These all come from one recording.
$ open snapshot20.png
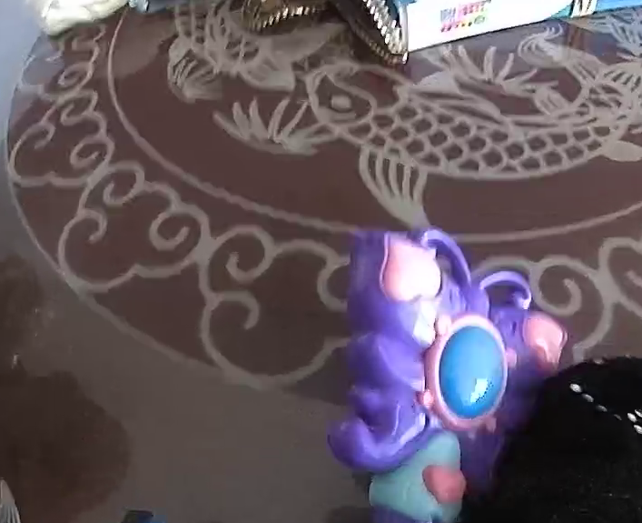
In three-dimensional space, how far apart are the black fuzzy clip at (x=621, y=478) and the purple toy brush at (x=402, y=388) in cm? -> 5
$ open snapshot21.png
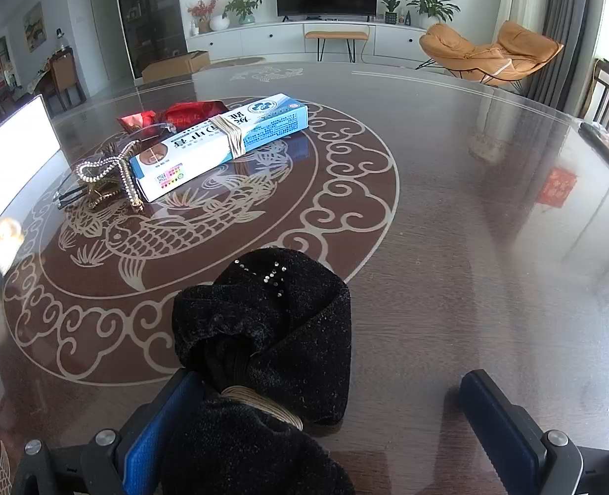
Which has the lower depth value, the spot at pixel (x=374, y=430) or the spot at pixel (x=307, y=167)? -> spot at pixel (x=374, y=430)
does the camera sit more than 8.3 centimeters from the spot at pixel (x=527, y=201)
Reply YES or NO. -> YES
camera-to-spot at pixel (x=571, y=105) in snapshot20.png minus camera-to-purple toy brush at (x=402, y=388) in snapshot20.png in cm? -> 6
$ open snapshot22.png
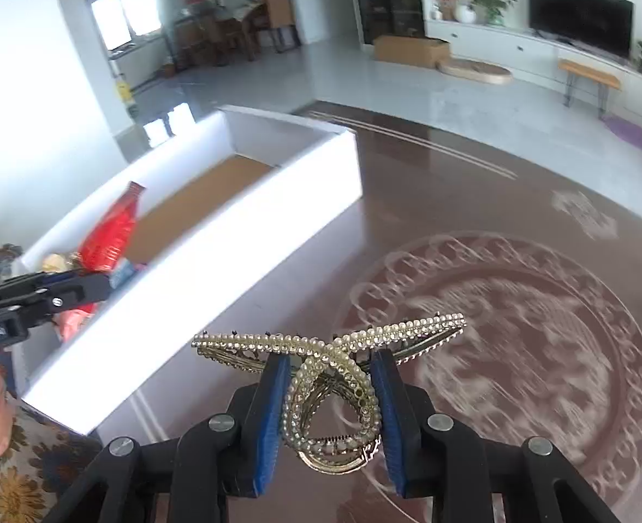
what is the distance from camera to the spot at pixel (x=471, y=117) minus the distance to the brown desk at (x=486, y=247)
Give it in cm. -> 136
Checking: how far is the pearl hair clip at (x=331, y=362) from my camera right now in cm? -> 11
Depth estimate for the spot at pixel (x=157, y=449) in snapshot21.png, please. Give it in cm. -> 7
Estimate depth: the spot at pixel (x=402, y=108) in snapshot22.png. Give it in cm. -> 199
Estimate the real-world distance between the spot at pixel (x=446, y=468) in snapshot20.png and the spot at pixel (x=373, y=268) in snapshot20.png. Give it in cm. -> 4
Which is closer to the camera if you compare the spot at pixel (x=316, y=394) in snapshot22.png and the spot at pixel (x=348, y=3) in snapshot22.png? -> spot at pixel (x=316, y=394) in snapshot22.png
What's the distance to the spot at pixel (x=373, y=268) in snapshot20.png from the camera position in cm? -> 11
